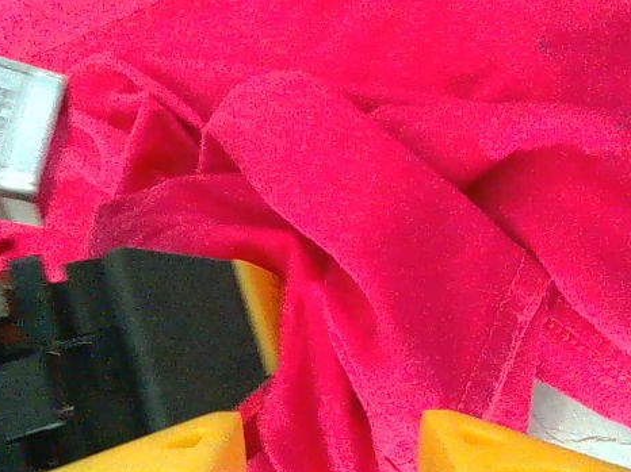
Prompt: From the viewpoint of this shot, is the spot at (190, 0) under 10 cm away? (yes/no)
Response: no

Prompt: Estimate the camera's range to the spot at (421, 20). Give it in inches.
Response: approx. 7 in

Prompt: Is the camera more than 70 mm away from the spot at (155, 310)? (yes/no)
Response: yes

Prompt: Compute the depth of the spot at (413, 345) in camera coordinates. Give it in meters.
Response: approx. 0.14 m

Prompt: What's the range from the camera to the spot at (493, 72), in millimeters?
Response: approx. 173 mm

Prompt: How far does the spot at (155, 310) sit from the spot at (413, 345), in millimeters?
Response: approx. 69 mm

